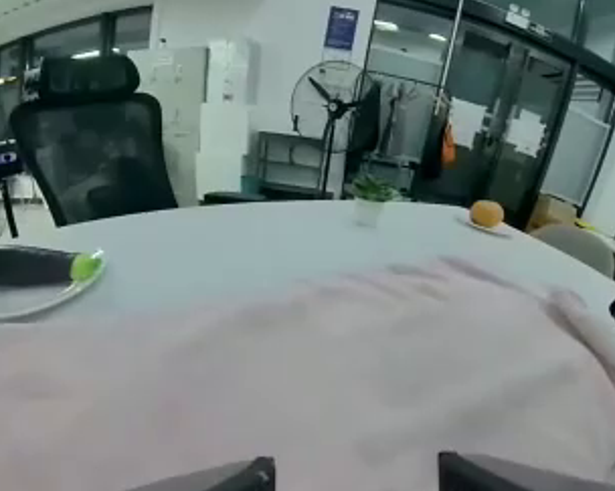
Which one is closer to the lens, the spot at (508,261) or the spot at (156,152), in this image?
Answer: The spot at (508,261)
Which one is closer to the lens, the spot at (120,118) or the spot at (490,275), in this image?
Answer: The spot at (490,275)
Which one is closer to the lens, the spot at (605,162) or the spot at (324,366), in this image?
Answer: The spot at (324,366)
Say the depth of the spot at (338,112).
Answer: 260.9 centimetres
What is the true 3D distance from the spot at (338,112) to the spot at (120,118)?
Answer: 198.8 centimetres
